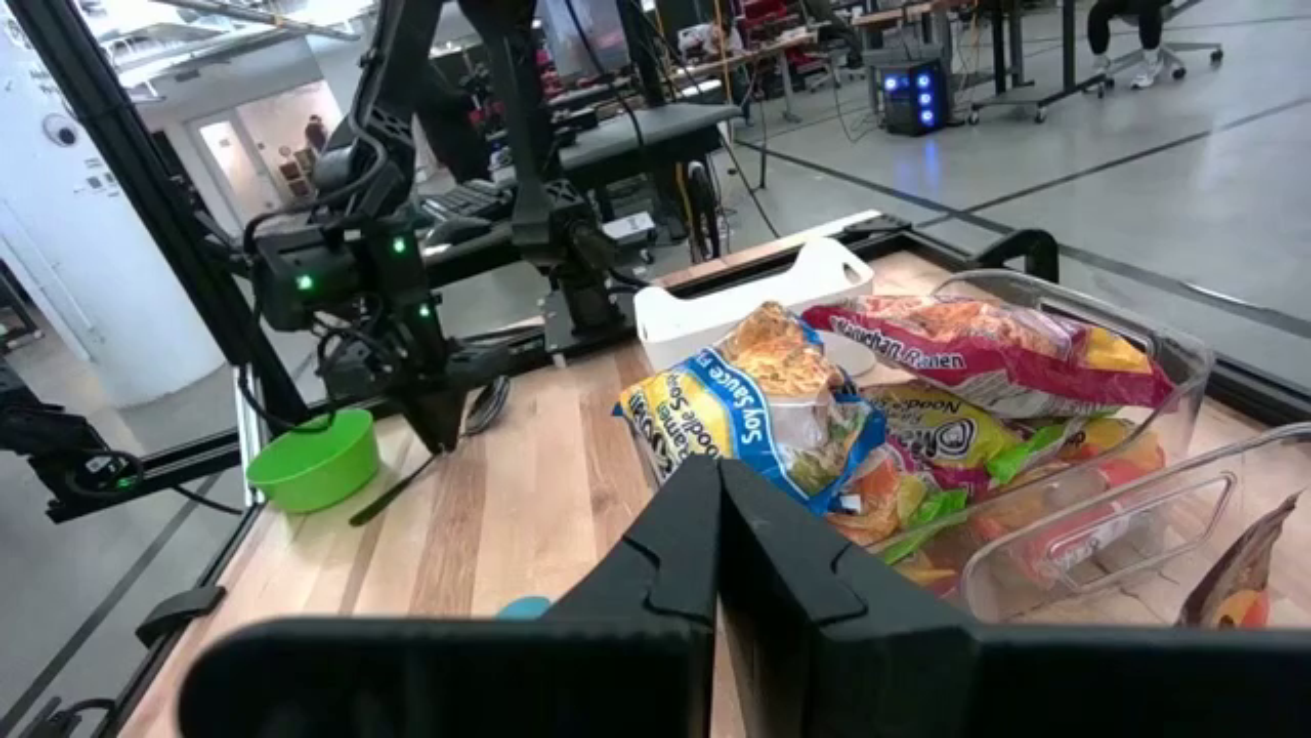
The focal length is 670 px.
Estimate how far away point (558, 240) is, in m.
0.691
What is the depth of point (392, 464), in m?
0.644
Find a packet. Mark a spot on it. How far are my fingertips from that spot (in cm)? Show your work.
Where the fingertips would meet: at (720, 487), depth ≈ 10.9 cm
Packet: at (1035, 365), depth ≈ 28.1 cm
Forward = object depth − fingertip depth = 28.1 − 10.9 = 17.2 cm
Right of the fingertips ≈ 15.1 cm
Down from the fingertips ≈ -2.2 cm
Total distance = √(forward² + right² + down²) = √(17.2² + 15.1² + (-2.2)²) = 23.0 cm
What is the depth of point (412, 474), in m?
0.611
